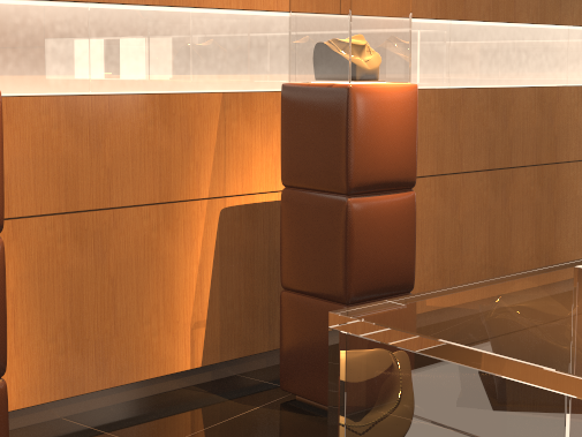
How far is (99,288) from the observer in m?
4.61

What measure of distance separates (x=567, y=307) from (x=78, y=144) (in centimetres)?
325

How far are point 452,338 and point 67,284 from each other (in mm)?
3373

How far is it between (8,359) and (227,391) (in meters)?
1.15

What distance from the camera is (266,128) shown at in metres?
5.17

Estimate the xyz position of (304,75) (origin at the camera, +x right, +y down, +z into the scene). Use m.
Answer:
(0.06, -0.65, 4.65)

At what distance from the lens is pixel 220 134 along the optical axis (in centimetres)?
498

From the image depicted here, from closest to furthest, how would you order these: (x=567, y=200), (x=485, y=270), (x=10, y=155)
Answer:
(x=10, y=155) < (x=485, y=270) < (x=567, y=200)

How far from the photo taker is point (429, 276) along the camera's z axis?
6163 millimetres

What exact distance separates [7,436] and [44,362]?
3.25 feet

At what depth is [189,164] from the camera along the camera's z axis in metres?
4.87

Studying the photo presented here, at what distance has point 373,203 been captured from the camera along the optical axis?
4.58m

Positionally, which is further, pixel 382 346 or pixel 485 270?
pixel 485 270

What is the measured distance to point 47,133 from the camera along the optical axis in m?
4.34

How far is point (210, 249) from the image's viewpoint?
5.01 metres

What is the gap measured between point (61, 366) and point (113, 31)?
1502 mm

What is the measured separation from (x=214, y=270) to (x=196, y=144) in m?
0.64

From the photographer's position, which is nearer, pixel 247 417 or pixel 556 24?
pixel 247 417

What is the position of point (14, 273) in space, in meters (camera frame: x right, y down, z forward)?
(-1.17, 0.23, 4.31)

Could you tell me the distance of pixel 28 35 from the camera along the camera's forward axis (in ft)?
13.9

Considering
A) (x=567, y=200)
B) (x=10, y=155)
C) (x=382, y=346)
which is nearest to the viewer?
(x=382, y=346)

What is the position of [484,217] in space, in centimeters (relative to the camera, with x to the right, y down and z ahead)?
(121, -1, 647)

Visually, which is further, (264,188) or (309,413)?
(264,188)
